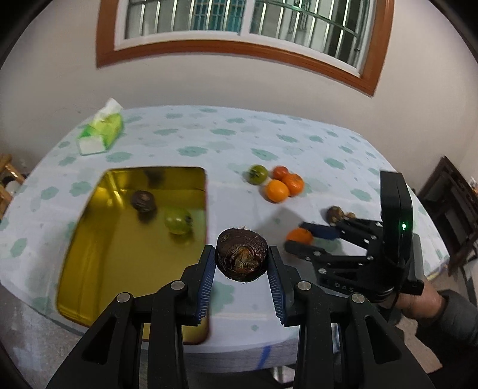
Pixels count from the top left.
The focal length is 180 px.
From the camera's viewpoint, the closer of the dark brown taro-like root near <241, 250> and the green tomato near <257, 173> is the dark brown taro-like root.
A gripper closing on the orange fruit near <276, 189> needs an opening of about 3.8cm.
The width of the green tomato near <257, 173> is 3.4cm.
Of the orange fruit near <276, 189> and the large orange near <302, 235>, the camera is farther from the orange fruit.
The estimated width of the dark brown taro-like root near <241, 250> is 3.2cm.
